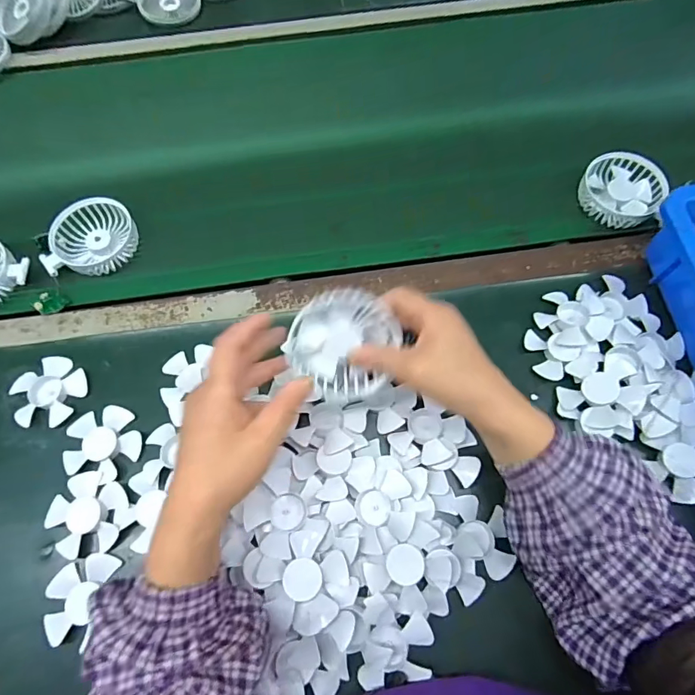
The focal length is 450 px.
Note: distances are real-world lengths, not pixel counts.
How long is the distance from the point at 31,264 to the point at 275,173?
51.1cm

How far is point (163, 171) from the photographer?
2.691 feet

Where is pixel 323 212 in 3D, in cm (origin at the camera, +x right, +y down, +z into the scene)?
(-5.3, -29.5, 98.5)

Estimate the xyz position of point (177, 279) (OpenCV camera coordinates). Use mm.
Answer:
(-354, -143, 940)

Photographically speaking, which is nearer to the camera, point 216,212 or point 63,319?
point 63,319

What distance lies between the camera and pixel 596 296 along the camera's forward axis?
486 mm

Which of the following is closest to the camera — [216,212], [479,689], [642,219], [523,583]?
[479,689]

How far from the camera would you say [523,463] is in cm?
34.2

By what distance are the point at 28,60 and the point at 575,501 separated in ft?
3.032

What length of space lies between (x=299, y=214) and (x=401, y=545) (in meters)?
0.750

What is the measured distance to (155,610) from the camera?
0.282m

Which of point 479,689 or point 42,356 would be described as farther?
point 42,356

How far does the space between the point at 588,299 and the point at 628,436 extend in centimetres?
14.6

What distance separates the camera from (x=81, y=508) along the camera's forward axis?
0.416 metres

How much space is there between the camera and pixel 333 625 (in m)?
0.365

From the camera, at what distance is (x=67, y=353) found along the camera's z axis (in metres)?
0.485

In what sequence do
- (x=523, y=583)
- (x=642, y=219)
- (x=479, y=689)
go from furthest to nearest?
1. (x=642, y=219)
2. (x=523, y=583)
3. (x=479, y=689)

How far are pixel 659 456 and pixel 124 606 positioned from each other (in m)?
0.468

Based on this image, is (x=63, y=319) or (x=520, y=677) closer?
(x=520, y=677)

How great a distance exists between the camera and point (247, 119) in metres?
0.832

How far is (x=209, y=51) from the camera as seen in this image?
745 millimetres

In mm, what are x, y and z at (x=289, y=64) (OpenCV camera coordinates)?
(-102, -494, 787)

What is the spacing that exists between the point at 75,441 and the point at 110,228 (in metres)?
0.255
